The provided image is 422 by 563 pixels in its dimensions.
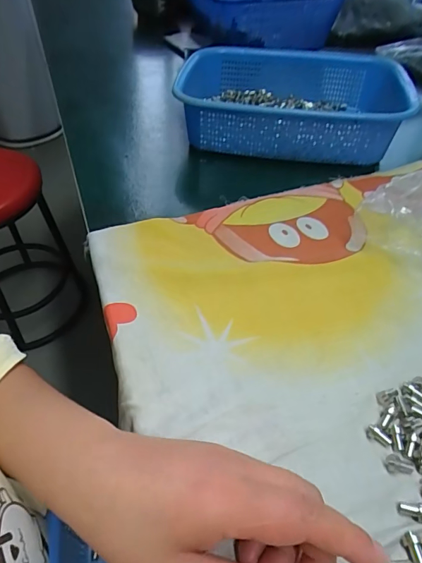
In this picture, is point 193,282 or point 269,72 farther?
point 269,72

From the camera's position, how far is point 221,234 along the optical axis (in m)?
0.41

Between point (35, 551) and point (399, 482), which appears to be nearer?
point (35, 551)

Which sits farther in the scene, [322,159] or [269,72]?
[269,72]

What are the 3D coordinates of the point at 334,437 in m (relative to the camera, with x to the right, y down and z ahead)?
(0.079, 0.100, 0.266)

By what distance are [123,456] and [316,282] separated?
0.23 m

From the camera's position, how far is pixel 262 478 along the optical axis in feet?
0.62

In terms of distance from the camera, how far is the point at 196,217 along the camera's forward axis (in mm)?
428

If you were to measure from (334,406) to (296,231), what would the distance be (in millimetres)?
188

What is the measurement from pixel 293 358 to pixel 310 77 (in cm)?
46.3

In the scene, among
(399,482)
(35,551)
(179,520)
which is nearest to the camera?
(179,520)

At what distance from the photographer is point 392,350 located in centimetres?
31.6

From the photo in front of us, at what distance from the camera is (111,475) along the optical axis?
0.19 meters

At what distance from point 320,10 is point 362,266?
1.703 feet

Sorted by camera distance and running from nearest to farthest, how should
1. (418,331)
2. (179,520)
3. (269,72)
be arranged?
(179,520)
(418,331)
(269,72)

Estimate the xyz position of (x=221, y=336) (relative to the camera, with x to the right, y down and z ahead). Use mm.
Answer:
(8, 43, 321)

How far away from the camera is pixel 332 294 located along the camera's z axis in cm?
35.2

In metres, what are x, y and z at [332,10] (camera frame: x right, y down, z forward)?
(0.196, -0.440, 0.669)

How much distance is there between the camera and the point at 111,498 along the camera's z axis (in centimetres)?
18.6

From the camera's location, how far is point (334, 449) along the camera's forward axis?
261 mm

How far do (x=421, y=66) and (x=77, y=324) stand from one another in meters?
1.08

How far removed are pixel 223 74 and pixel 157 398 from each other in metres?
0.48

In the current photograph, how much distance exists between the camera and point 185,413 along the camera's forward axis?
10.70 inches
